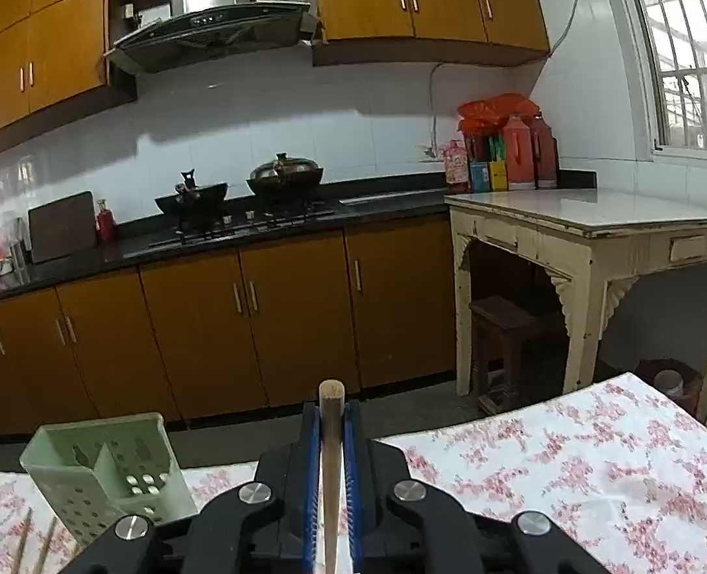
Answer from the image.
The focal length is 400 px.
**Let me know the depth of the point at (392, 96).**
Around 187 cm.

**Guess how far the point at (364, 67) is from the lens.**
Roughly 181 cm.

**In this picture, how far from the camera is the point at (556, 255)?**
It's about 82 cm away.

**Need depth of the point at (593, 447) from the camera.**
The point at (593, 447) sits about 39 cm away.

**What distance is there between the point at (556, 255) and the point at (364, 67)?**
Looks like 149 cm.

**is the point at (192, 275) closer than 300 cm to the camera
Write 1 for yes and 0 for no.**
1

